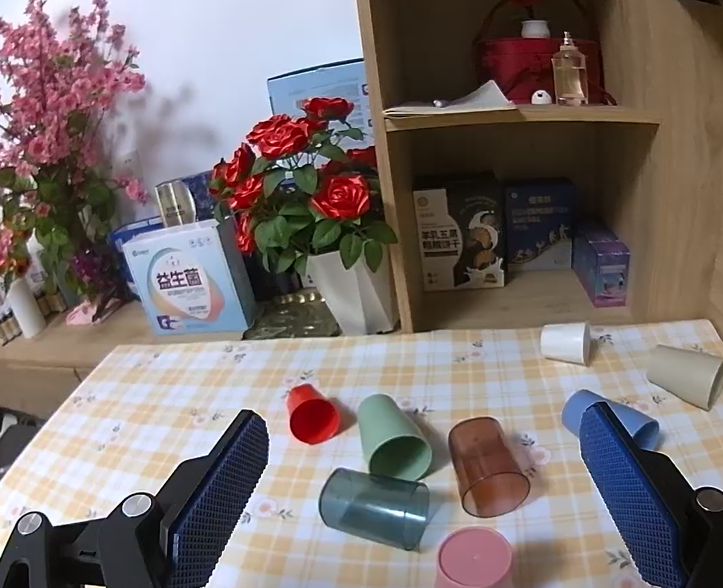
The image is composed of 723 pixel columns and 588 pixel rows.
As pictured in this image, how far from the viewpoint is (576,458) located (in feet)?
1.40

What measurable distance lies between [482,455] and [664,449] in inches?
9.35

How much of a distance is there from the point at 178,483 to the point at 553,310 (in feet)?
2.61

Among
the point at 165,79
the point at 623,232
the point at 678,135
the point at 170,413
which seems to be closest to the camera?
the point at 678,135

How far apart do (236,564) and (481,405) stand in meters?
0.37

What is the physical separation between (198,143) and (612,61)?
99.6cm

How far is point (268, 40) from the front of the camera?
0.90m

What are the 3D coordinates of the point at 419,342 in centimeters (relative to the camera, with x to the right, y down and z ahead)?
(9.6, 8.0, 70.8)

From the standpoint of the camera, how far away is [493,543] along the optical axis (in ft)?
0.86

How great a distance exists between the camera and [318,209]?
602 mm

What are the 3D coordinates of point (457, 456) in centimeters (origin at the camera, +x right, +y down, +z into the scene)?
(9.6, 16.9, 41.7)

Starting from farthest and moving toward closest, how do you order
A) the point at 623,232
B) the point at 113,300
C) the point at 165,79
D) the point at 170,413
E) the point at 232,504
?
the point at 113,300 > the point at 165,79 > the point at 623,232 > the point at 170,413 > the point at 232,504

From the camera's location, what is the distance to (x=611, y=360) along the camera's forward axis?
0.56 metres

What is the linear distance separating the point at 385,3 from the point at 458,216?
43.6cm

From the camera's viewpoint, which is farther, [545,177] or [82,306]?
[82,306]

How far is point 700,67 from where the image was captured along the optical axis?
1.392 feet

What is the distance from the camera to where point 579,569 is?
302mm

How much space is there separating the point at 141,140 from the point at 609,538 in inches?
53.16

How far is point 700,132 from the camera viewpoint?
1.538 feet

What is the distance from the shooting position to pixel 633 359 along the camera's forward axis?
552 mm

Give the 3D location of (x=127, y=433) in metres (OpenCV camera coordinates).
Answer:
(-0.391, 0.221, 0.608)

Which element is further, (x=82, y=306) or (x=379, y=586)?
(x=82, y=306)
